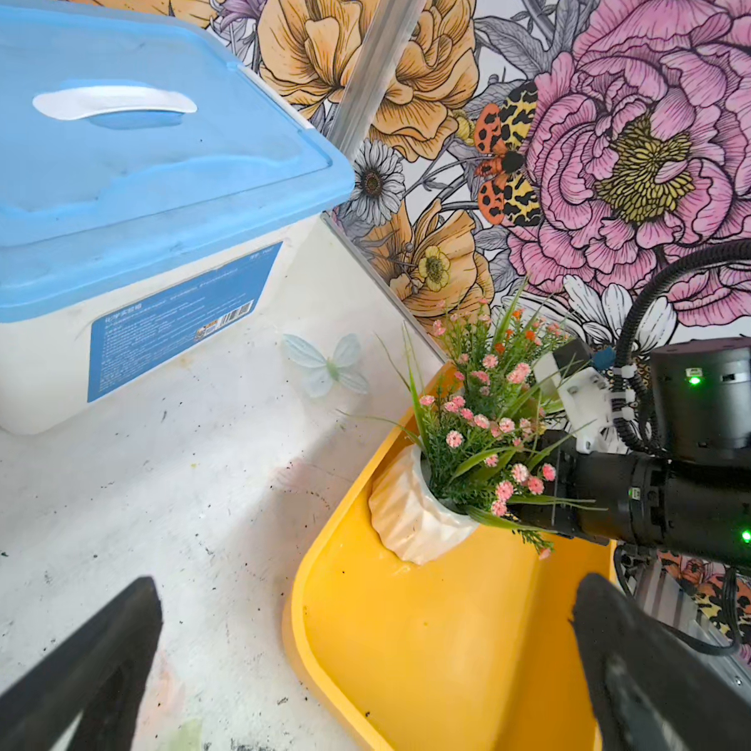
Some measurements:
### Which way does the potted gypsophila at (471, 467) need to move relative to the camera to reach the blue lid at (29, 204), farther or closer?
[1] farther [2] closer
[2] closer

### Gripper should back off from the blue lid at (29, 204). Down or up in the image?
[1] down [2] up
[1] down

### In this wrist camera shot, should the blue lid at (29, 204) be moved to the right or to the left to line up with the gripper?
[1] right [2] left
[1] right

